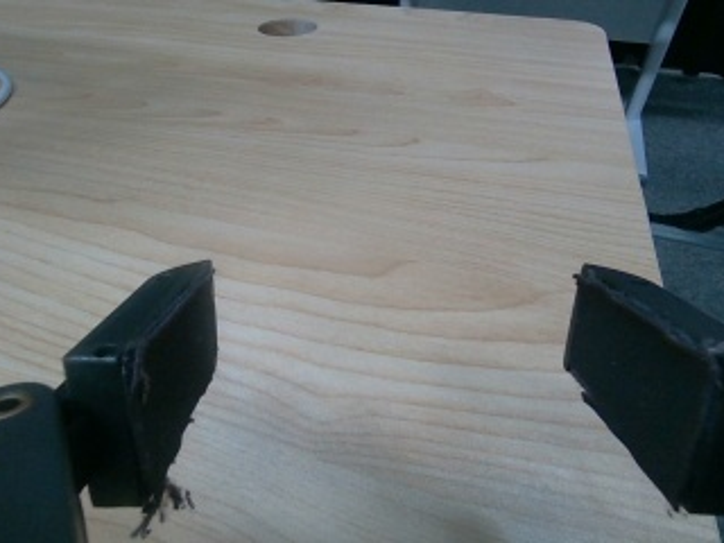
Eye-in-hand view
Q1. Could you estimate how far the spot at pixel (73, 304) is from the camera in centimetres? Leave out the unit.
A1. 17.1

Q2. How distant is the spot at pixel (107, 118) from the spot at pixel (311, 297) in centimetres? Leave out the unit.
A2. 19.2

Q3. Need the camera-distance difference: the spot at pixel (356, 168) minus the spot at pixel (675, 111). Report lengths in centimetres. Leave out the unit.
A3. -143.1

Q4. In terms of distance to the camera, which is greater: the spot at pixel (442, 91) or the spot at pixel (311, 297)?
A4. spot at pixel (442, 91)

